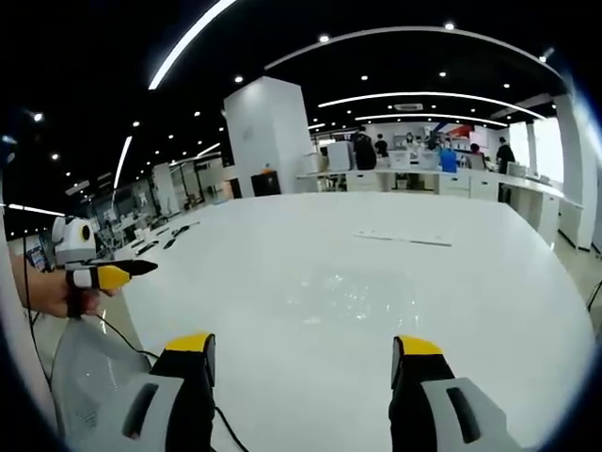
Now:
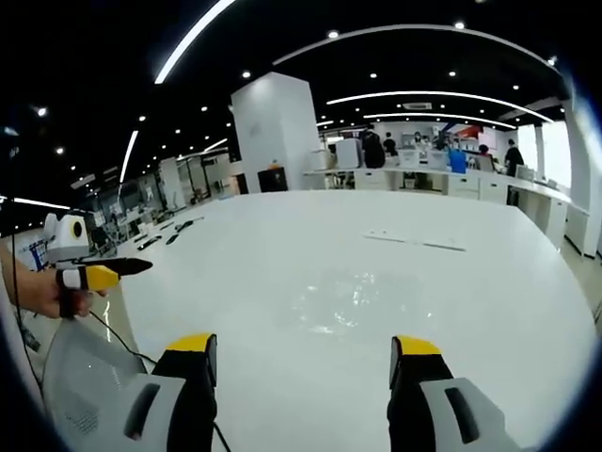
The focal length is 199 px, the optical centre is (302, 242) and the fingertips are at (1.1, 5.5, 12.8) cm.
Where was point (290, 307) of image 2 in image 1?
[285, 307]
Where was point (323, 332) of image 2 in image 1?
[318, 330]
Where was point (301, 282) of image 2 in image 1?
[295, 282]
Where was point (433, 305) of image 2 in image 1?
[423, 302]
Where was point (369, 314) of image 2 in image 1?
[362, 312]
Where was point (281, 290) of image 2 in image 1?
[277, 290]
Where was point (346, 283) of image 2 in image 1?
[339, 283]
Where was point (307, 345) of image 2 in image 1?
[304, 341]
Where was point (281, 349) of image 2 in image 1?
[280, 345]
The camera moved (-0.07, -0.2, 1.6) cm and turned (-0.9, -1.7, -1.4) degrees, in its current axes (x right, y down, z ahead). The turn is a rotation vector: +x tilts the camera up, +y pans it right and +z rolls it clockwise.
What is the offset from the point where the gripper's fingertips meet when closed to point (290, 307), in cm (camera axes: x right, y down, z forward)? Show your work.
Match in image 1: (285, 307)
Lens distortion: small
Corrected for the turn = (285, 307) rotated by (0.9, 1.7, 1.4) degrees = (289, 303)
Parallax in y = 303 − 307 = -4 px, too small to triangulate
Depth by eye ≈ 32.6 cm
Right of the camera ≈ -2.0 cm
Down from the camera ≈ 11.1 cm
From the fingertips = (right, down, depth) − fingertips = (-2.0, 11.1, 32.6) − (1.1, 5.5, 12.8) = (-3.1, 5.6, 19.8) cm
Would closing now pinch that exact spot? no
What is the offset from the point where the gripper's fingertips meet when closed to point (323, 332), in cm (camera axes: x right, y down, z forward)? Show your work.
Match in image 1: (318, 330)
Lens distortion: small
Corrected for the turn = (318, 330) rotated by (0.9, 1.7, 1.4) degrees = (322, 327)
Parallax in y = 327 − 332 = -5 px, too small to triangulate
Depth by eye ≈ 26.5 cm
Right of the camera ≈ 3.0 cm
Down from the camera ≈ 13.0 cm
From the fingertips = (right, down, depth) − fingertips = (3.0, 13.0, 26.5) − (1.1, 5.5, 12.8) = (1.9, 7.5, 13.7) cm
Would closing now pinch that exact spot? no
